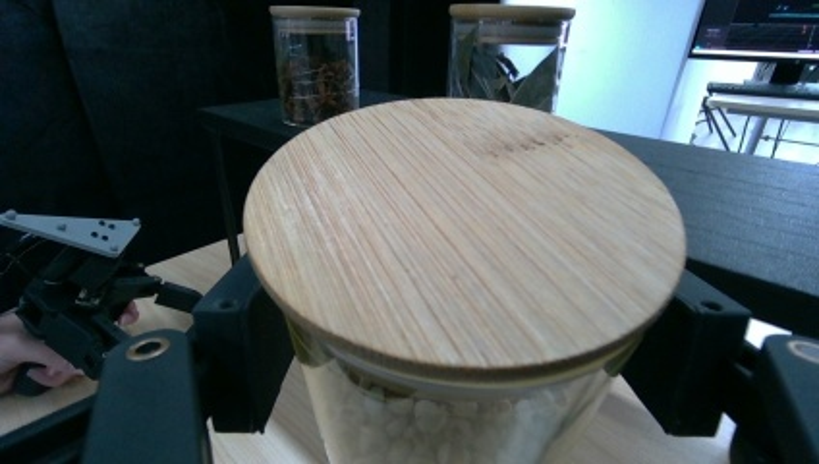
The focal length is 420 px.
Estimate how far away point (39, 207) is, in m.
1.019
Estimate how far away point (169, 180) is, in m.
1.222
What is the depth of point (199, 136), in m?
1.246
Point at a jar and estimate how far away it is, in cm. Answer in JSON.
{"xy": [313, 29], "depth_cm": 30.1}
